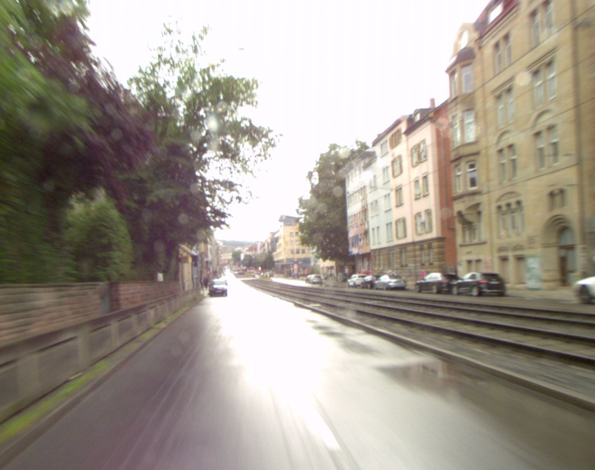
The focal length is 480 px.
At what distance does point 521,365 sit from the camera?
28.3 ft

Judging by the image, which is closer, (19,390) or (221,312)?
(19,390)

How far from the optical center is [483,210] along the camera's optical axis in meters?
36.5

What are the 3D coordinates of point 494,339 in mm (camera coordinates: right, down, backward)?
(4591, 2537, -11840)

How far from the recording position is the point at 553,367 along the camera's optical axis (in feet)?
27.1

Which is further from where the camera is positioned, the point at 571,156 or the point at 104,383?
the point at 571,156

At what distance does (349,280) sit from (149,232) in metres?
41.1

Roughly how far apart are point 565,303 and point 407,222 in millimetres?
26803

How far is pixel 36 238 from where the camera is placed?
11.0 meters

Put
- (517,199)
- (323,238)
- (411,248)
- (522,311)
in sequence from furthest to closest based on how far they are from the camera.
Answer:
(323,238), (411,248), (517,199), (522,311)

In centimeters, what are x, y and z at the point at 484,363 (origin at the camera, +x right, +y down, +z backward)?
(325, 231, -876)

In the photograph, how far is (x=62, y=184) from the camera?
12.7 metres

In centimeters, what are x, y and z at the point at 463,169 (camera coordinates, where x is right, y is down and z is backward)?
(1179, -455, -3733)

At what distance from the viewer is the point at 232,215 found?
29098 mm

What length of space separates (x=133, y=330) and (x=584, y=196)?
24.8 m

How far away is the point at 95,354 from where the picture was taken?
766 cm

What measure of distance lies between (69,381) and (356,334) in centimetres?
927

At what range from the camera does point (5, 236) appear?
9.31m

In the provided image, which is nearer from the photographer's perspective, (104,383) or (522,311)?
(104,383)

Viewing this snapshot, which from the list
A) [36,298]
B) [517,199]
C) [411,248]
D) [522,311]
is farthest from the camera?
[411,248]

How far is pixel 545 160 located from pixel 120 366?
29.0m

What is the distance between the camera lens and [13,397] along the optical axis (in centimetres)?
459

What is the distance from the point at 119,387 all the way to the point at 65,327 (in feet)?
18.8
